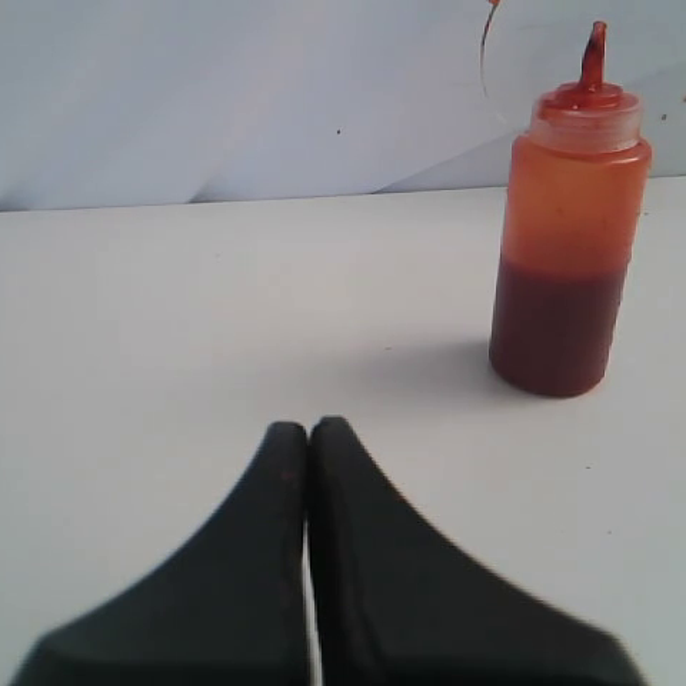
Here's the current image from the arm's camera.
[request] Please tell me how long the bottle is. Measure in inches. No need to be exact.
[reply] 8
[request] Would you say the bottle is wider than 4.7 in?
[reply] no
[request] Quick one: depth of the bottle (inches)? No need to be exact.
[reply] 15
